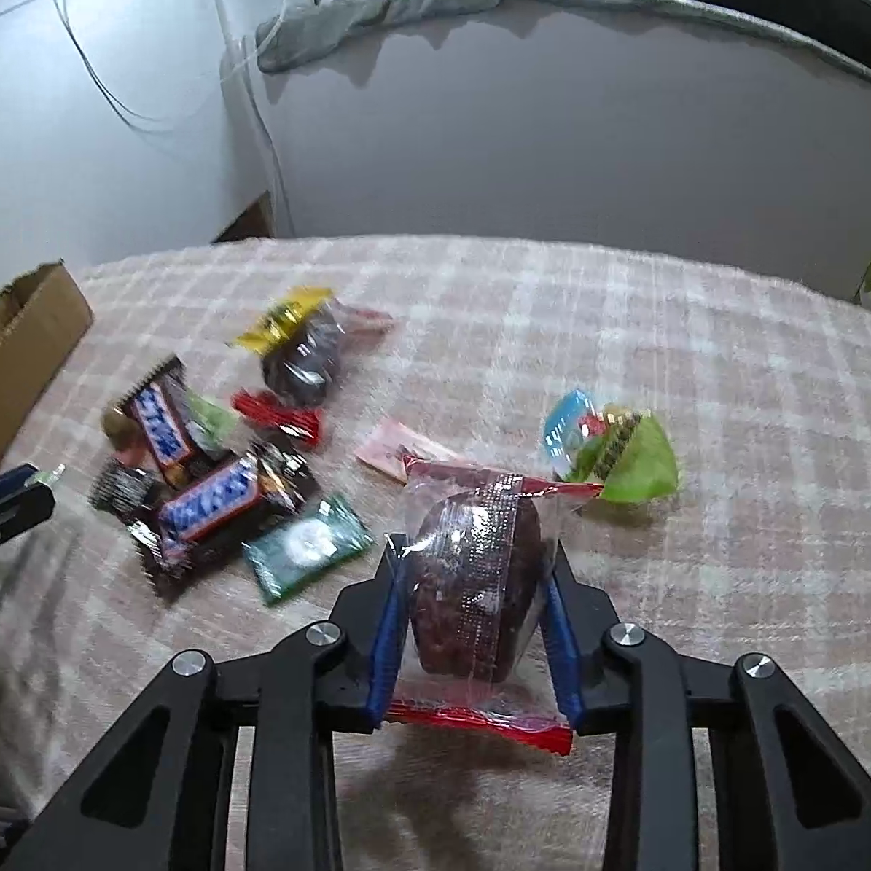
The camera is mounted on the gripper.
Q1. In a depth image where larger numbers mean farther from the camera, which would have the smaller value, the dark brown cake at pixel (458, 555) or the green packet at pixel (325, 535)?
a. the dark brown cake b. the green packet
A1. a

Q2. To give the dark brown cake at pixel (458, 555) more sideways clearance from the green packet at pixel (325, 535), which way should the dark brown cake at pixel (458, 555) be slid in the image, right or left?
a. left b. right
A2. b

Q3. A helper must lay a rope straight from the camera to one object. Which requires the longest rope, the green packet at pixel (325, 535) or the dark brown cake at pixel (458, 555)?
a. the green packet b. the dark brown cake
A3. a

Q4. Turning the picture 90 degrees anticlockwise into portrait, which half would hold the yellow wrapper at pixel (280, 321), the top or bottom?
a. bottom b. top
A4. a

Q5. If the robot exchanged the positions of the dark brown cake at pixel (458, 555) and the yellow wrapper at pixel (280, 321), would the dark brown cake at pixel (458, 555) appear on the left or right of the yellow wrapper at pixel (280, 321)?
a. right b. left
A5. b

